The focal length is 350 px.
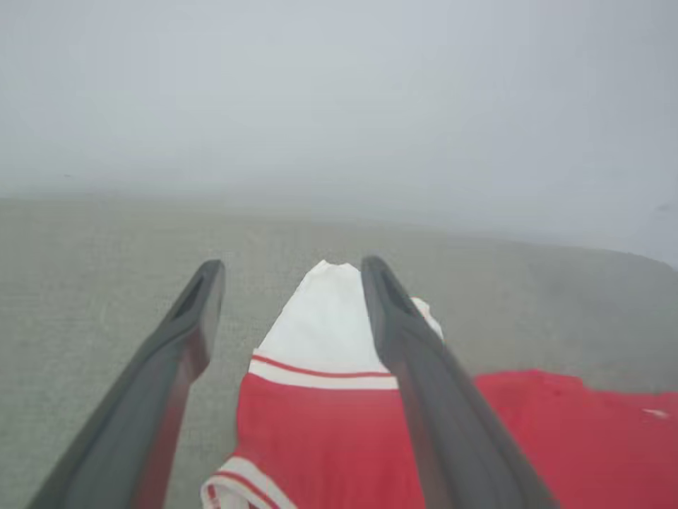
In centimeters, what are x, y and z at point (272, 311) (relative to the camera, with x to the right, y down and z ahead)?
(-5.8, 4.9, 30.1)

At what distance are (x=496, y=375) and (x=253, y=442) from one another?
8.21 inches

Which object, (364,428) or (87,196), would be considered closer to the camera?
(364,428)

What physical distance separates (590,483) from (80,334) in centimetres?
39.0

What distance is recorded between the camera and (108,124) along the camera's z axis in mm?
436

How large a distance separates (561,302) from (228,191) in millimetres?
471

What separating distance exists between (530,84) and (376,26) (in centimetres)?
24.4

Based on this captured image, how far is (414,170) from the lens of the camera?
567 millimetres

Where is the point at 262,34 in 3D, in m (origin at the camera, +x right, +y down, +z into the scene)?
(-0.091, -0.263, 0.398)

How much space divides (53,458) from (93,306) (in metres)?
0.112

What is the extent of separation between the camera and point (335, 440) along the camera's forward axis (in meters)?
0.230

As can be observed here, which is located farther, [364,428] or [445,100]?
[445,100]

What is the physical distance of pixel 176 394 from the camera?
68 millimetres

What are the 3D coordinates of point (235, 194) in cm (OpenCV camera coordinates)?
(-16.6, -9.7, 54.3)

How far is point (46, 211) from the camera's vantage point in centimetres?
33.1

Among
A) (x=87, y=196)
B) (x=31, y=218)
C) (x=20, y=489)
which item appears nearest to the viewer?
(x=20, y=489)

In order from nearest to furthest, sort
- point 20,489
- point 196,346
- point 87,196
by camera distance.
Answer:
point 196,346, point 20,489, point 87,196

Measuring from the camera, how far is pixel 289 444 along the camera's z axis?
0.221 meters

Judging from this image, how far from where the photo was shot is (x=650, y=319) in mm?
439

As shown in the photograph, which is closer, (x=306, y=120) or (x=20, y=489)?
(x=20, y=489)

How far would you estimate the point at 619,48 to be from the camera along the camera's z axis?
0.484m

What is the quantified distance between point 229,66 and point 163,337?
436 millimetres

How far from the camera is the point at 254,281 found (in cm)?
32.5
